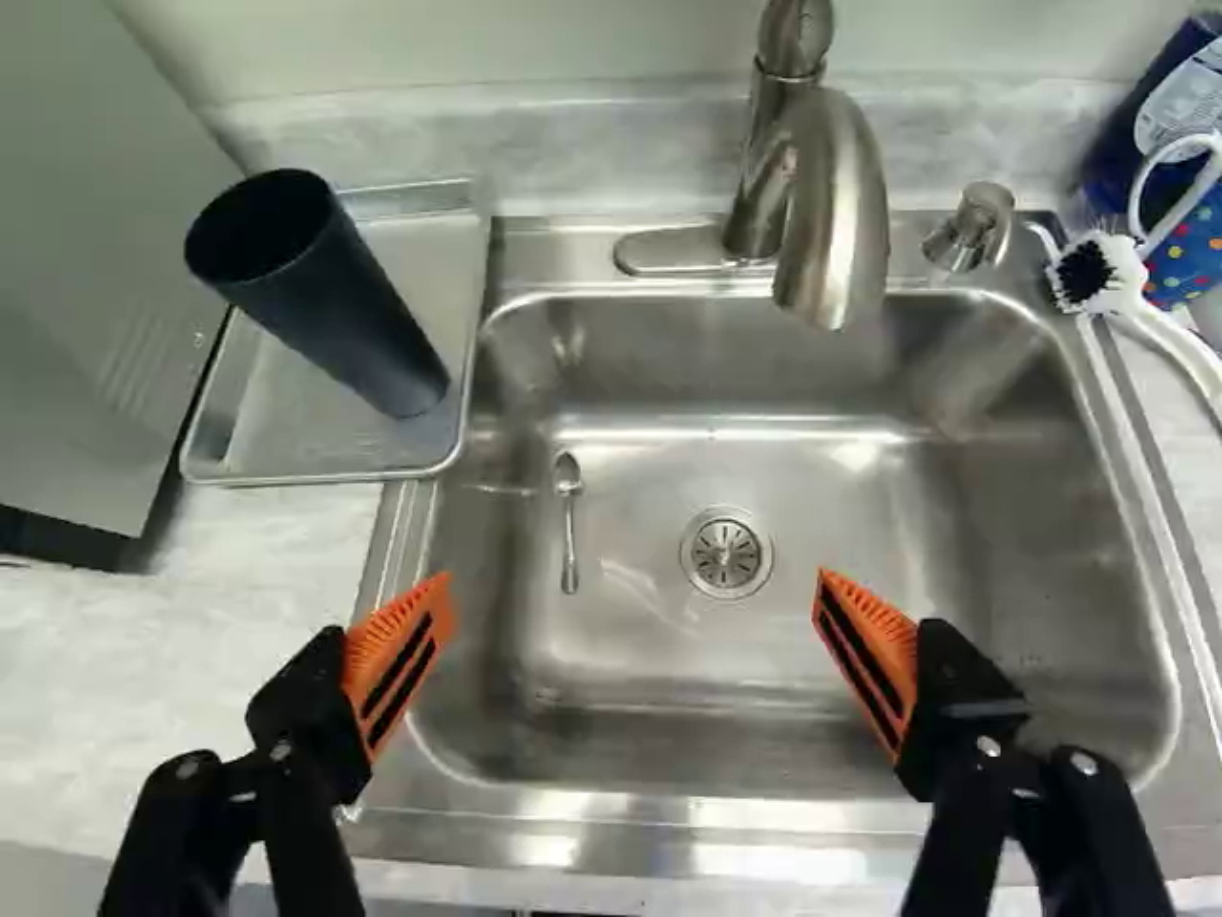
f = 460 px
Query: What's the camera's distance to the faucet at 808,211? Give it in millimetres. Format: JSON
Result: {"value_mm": 203}
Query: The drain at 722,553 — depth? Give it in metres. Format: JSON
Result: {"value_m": 0.549}
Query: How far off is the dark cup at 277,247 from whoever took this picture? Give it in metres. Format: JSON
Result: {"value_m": 0.293}
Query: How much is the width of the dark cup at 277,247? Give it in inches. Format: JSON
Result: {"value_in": 3.1}
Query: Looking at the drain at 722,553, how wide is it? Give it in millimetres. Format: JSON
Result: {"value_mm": 107}
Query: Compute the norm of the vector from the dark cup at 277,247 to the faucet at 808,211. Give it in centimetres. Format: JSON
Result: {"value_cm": 32.2}
